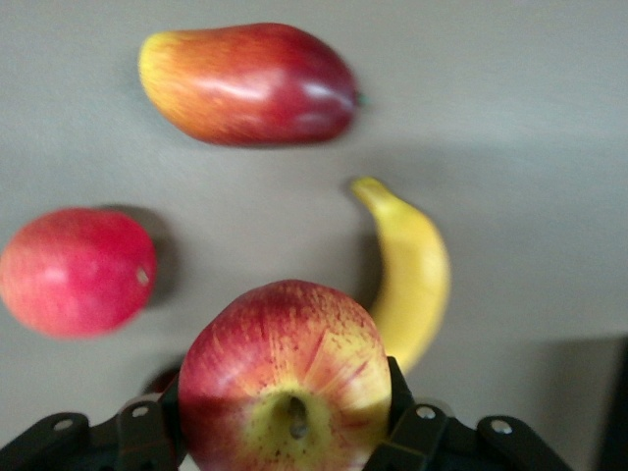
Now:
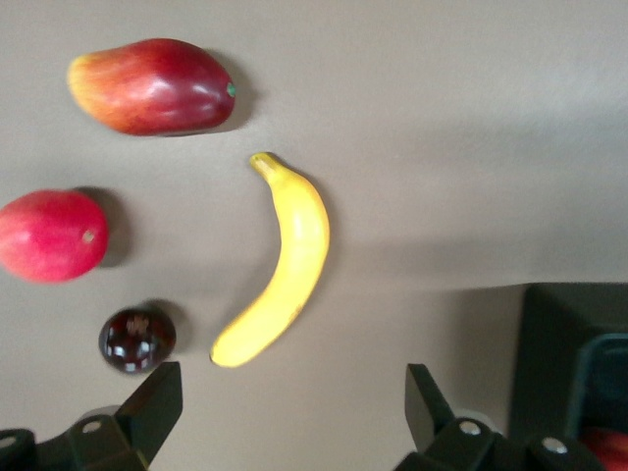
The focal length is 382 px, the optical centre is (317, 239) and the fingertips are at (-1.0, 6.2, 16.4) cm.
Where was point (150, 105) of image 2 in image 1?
[268, 107]
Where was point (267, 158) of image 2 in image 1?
[375, 184]
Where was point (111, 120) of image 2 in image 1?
[201, 122]
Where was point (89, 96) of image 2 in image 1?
[178, 88]
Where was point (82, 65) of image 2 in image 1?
[170, 45]
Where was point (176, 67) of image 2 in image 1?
[307, 62]
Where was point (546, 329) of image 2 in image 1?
out of view
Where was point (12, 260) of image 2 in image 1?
[33, 304]
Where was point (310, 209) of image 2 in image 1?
[435, 249]
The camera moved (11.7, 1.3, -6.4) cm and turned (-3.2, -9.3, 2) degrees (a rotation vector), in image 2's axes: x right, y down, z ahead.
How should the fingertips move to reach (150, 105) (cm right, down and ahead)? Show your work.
Match in image 1: (268, 107)
Lens distortion: small
Corrected for the turn = (268, 107) rotated by (3.2, 9.3, -2) degrees = (325, 85)
Parallax in x = 325 - 150 = 175 px
Pixels from centre = 325 - 317 = 8 px
Depth = (focal length * move right - pixels from centre * move ahead) / parallax = (382 * 11.7 - 8 * (-6.4)) / 175 = (4469.4 - (-51.2)) / 175 = 4520.6 / 175 = 25.8 cm
Right of the camera ≈ -11.4 cm
Down from the camera ≈ -9.2 cm
From the fingertips = (right, down, depth) - fingertips = (-11.4, -9.2, 25.8) - (-1.0, 6.2, 16.4) = (-10.4, -15.4, 9.4) cm
Between the fingers? no
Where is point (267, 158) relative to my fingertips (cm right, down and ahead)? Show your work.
Match in image 1: (375, 184)
Lens distortion: small
Corrected for the turn = (375, 184) rotated by (3.2, 9.3, -2) degrees = (439, 156)
Parallax in x = 439 - 267 = 172 px
Pixels from centre = 439 - 317 = 122 px
Depth = (focal length * move right - pixels from centre * move ahead) / parallax = (382 * 11.7 - 122 * (-6.4)) / 172 = (4469.4 - (-780.8)) / 172 = 5250.2 / 172 = 30.5 cm
Right of the camera = (x - centre x) * depth / focal length = (267 - 317) * 30.5 / 382 = -4.0 cm
Down from the camera = (y - centre y) * depth / focal length = (158 - 239) * 30.5 / 382 = -6.5 cm
From the fingertips = (right, down, depth) - fingertips = (-4.0, -6.5, 30.5) - (-1.0, 6.2, 16.4) = (-3.0, -12.7, 14.1) cm
Between the fingers? no
